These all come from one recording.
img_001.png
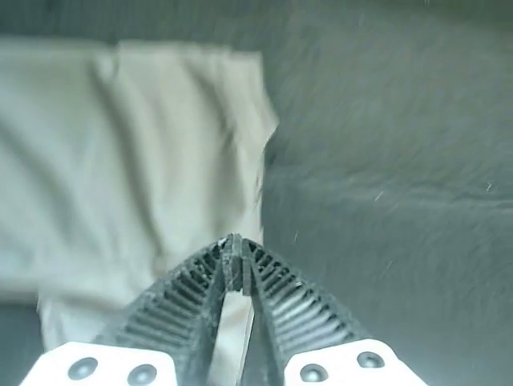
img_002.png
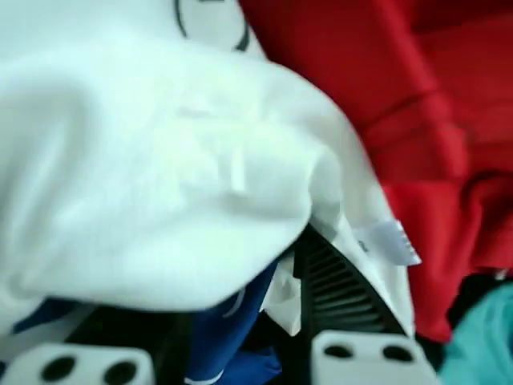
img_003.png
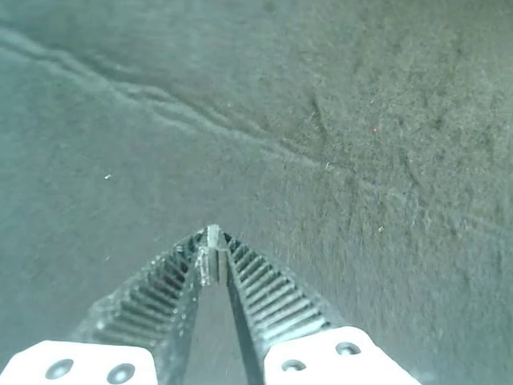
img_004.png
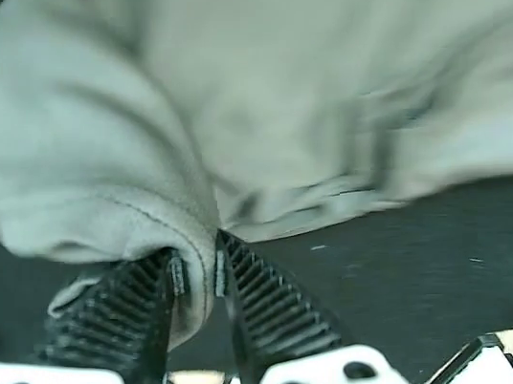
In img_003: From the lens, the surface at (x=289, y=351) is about 8 centimetres away.
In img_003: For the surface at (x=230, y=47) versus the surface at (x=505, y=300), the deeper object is the surface at (x=505, y=300).
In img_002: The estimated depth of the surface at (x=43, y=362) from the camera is 7 centimetres.
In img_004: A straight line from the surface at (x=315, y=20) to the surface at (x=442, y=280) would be 16 centimetres long.
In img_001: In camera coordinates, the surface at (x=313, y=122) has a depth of 26 centimetres.
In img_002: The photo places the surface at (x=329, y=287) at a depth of 10 centimetres.
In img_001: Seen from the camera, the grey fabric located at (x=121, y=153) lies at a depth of 24 centimetres.
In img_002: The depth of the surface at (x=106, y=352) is 7 centimetres.
